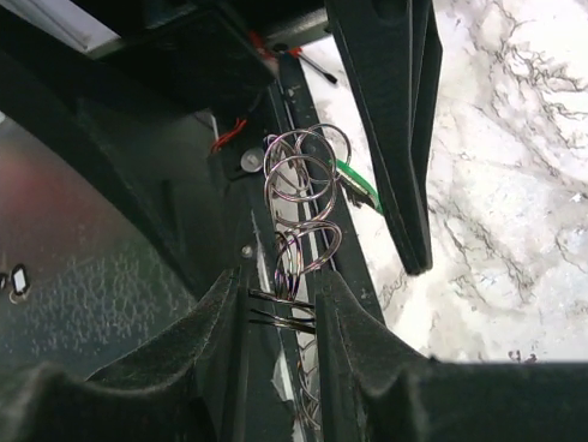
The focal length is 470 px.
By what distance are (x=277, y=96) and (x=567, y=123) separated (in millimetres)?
297

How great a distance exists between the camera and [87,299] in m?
0.538

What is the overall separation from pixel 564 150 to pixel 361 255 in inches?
7.45

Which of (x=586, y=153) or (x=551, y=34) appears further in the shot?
(x=551, y=34)

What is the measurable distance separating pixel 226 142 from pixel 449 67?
0.249 meters

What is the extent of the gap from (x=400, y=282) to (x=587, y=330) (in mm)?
140

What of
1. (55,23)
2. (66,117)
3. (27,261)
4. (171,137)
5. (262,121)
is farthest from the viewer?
(55,23)

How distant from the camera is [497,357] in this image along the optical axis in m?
0.343

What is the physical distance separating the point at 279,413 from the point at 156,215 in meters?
0.304

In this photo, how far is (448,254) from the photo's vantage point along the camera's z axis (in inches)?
15.23

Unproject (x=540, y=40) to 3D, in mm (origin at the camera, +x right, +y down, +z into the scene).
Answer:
(228, -167, 423)

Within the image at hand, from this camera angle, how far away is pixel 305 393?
0.393 m

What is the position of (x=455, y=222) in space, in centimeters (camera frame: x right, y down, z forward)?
(13.7, 0.2, 39.4)

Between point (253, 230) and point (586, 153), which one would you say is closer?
point (586, 153)

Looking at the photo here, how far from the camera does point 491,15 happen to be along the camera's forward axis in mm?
455

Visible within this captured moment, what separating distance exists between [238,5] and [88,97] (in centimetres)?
4.9

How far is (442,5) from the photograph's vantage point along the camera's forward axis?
0.486m

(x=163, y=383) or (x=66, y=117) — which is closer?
(x=163, y=383)

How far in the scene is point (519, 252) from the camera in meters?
0.363

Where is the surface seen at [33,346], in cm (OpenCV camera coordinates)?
(-30.0, 14.4, 54.5)

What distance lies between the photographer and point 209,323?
0.097 metres

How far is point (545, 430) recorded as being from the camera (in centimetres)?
3.0

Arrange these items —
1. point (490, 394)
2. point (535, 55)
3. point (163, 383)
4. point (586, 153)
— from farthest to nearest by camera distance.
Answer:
point (535, 55) > point (586, 153) > point (163, 383) > point (490, 394)
